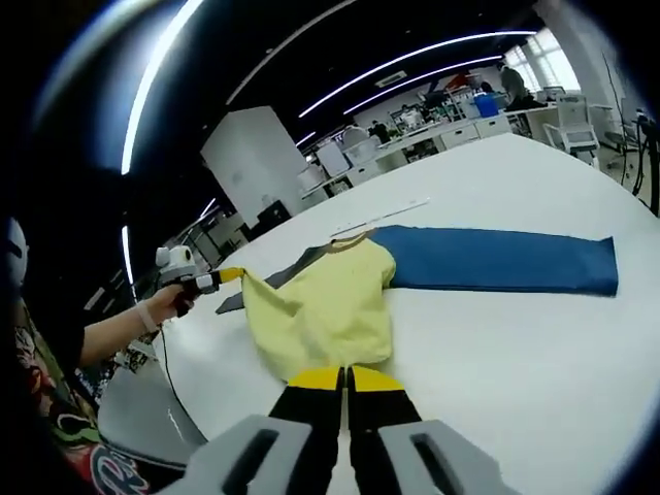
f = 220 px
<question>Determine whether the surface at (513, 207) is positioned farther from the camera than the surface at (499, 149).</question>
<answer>Nope</answer>
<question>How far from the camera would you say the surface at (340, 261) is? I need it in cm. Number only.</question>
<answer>43.2</answer>
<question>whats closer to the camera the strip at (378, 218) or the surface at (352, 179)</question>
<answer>strip at (378, 218)</answer>
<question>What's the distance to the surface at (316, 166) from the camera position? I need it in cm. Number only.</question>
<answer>258.0</answer>
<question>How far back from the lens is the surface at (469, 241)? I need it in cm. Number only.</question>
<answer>26.8</answer>
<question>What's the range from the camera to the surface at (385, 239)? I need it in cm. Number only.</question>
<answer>40.7</answer>
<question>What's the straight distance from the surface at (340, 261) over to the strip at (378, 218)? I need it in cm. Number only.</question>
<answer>17.7</answer>
